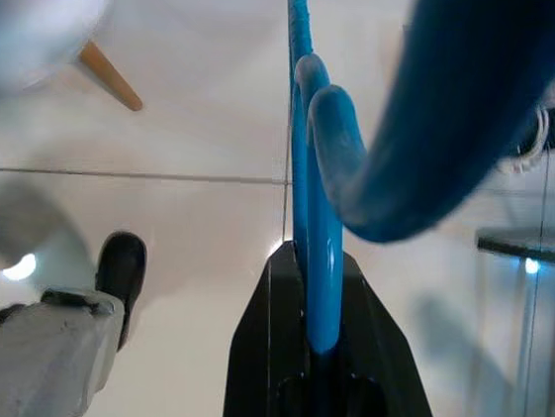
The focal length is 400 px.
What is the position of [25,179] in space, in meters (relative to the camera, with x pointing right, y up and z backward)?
(-0.379, 0.043, -0.587)

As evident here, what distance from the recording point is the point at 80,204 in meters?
0.609

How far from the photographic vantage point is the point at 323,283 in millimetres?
68

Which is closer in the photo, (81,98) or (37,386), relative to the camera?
(37,386)

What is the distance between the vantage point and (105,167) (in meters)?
0.613

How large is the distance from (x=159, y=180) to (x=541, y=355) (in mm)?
894

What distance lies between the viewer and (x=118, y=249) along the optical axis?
60.8 cm

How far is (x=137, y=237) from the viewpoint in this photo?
2.074 feet

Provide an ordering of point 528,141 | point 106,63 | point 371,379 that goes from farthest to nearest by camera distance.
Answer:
point 528,141 > point 106,63 > point 371,379

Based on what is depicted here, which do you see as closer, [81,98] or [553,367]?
[81,98]

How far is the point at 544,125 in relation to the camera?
761mm

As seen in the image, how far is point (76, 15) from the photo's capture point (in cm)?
25.7

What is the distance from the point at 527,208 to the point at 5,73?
930 millimetres

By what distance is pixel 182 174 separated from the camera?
0.644 metres

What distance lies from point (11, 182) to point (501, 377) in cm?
101.1

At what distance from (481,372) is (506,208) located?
355 millimetres

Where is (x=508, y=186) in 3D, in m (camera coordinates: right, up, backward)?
(0.479, 0.046, -0.828)
